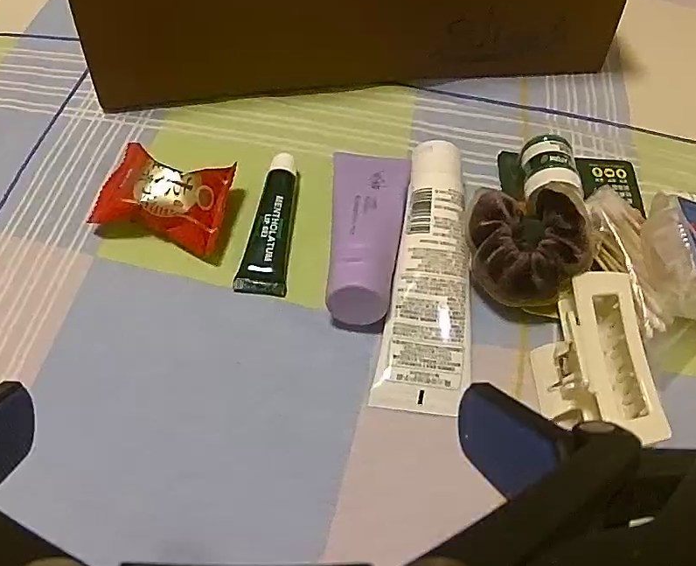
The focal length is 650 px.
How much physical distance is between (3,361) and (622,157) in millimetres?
374

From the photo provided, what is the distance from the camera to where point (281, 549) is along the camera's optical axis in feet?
0.817

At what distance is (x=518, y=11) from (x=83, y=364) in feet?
1.063

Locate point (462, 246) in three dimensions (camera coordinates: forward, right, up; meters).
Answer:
(0.316, 0.056, 0.017)

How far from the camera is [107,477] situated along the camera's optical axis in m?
0.259

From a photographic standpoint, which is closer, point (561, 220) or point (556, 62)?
point (561, 220)

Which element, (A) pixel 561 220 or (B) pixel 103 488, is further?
(A) pixel 561 220

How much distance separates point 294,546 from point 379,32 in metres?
0.284

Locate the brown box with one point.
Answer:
(349, 23)

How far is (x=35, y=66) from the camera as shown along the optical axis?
0.388m

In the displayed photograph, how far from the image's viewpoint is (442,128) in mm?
383

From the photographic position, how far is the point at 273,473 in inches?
10.50

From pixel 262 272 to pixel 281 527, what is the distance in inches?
4.80

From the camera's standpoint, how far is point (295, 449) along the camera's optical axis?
273 mm

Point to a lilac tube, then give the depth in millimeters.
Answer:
[363,241], 302 millimeters

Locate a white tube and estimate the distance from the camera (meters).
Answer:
(427, 276), 0.306 meters

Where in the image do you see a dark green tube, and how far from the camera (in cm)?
[269,232], 32.4 cm

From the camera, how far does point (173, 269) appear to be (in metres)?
0.315

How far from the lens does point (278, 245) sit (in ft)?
1.055

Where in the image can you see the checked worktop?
[173, 373]

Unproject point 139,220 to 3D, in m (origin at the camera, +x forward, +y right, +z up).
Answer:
(0.319, -0.106, 0.031)

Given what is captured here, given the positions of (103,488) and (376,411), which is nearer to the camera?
(103,488)
